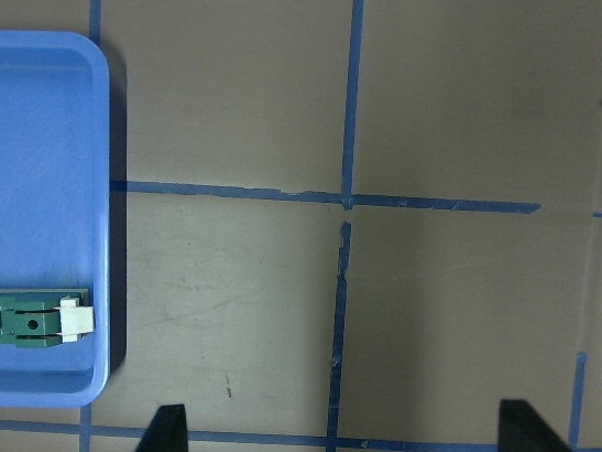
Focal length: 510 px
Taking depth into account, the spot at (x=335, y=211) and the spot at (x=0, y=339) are 0.321 m apart.
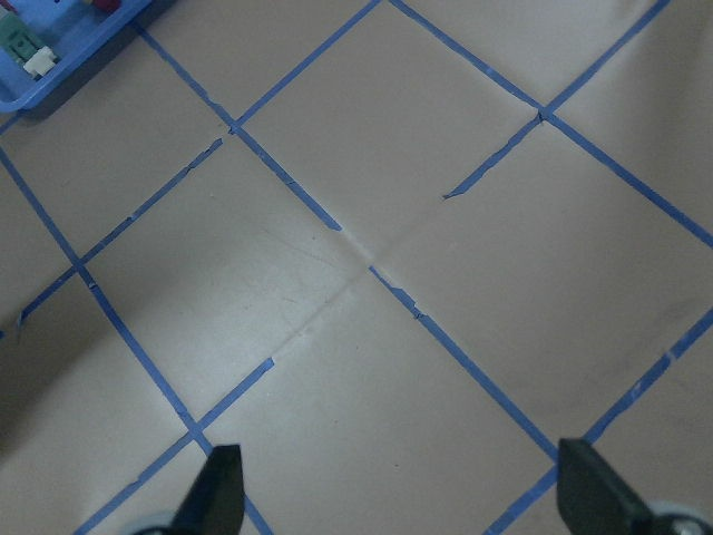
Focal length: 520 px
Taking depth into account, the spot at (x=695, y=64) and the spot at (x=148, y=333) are 0.629 m apart.
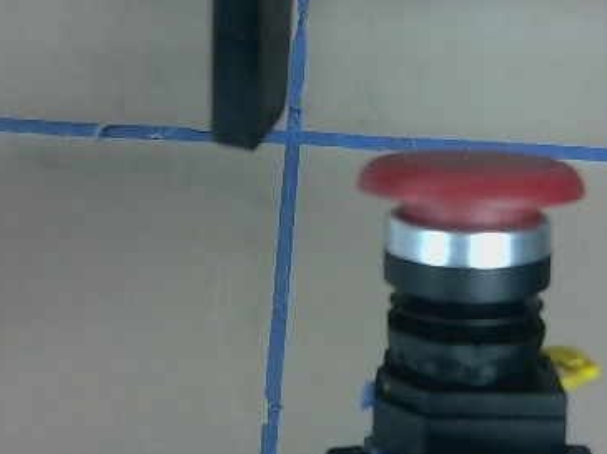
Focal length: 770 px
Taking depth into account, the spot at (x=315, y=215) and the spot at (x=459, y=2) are 0.192 m apart.
